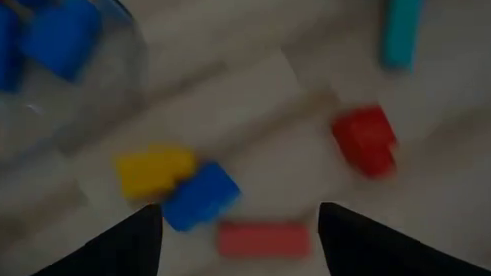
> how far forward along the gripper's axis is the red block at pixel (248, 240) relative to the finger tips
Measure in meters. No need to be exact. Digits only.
0.13
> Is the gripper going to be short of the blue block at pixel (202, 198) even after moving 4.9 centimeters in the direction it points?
Yes
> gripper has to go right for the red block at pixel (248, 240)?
Yes
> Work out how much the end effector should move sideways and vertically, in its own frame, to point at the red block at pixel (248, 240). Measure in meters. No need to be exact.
right: 0.02, down: 0.10
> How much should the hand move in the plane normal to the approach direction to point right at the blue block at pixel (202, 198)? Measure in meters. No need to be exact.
left: 0.02, down: 0.05
